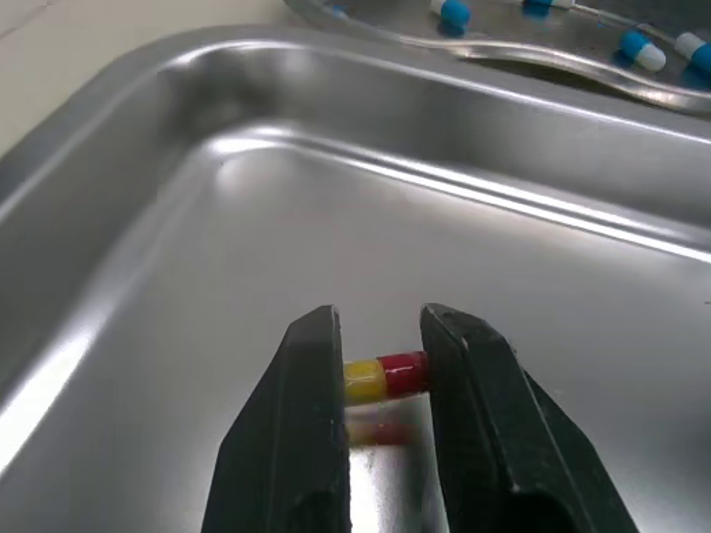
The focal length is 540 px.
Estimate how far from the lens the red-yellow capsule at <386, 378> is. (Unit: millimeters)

Its depth is about 96mm.

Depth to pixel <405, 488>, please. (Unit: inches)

Depth: 3.9in.

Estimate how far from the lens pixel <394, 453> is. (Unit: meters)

Depth: 0.103m.

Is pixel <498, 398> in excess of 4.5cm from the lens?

Yes.

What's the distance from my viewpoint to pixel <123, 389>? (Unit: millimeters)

Somewhere near 107mm.

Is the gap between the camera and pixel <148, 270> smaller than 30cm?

Yes.

